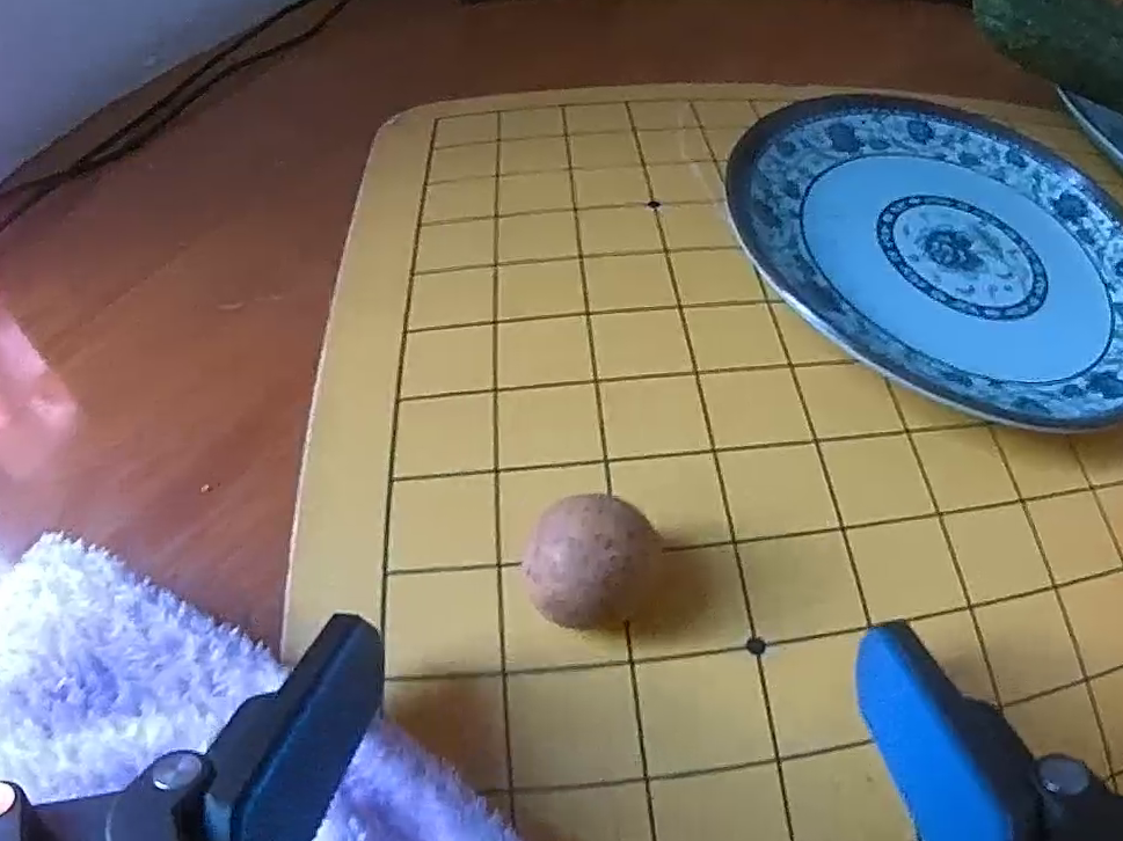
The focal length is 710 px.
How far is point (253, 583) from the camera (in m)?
0.137
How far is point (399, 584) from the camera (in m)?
0.136
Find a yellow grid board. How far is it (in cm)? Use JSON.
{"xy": [551, 316], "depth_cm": 17.8}
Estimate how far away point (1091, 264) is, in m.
0.190
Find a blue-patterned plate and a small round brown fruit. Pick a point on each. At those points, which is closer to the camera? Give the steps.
Blue-patterned plate: at (931, 238), depth ≈ 19.3 cm
Small round brown fruit: at (589, 562), depth ≈ 11.6 cm
Depths: 11.6 < 19.3
Answer: small round brown fruit
